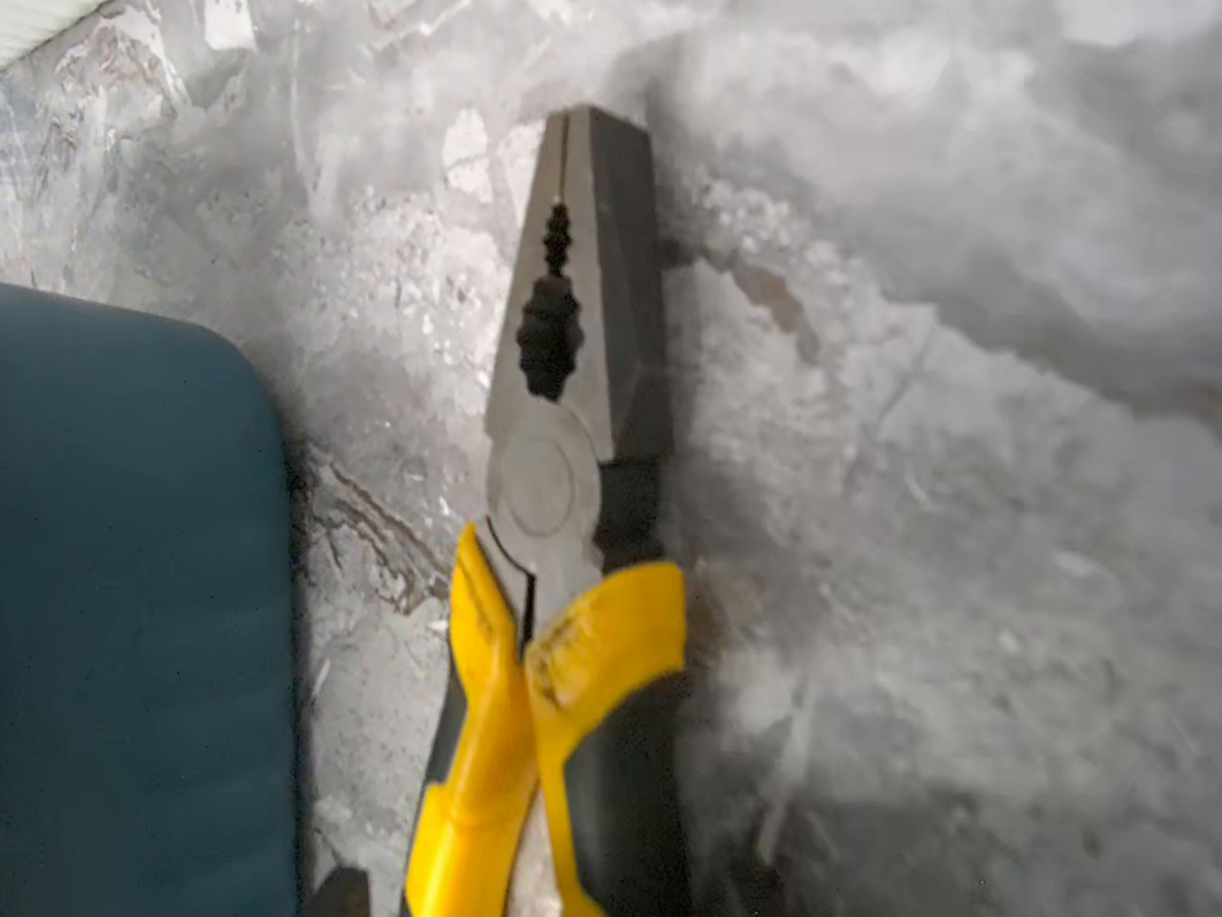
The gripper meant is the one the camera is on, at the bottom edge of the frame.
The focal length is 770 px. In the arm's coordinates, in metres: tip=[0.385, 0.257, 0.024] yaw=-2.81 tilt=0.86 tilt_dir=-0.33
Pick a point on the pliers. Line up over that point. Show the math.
Pliers: pixel (563, 693)
Spot straight below the gripper: (553, 915)
Offset right in the picture ≈ 0.003 m
Offset up in the picture ≈ 0.025 m
Picture right, in the arm's axes = (cos(yaw), sin(yaw)) = (cos(-2.81), sin(-2.81)) = (-0.946, -0.326)
Picture up, in the arm's axes = (-sin(yaw), cos(yaw)) = (0.326, -0.946)
Move = offset right × picture right + offset up × picture up = 0.003 × (-0.946, -0.326) + 0.025 × (0.326, -0.946) = (0.005, -0.025) m
Target = tip + move = (0.385, 0.257) + (0.005, -0.025) = (0.390, 0.232) m
Length of the move = √(0.005² + (-0.025)²) = 0.025 m
Already lined up (within 0.02 m)? 0.025 ≥ 0.02, so no
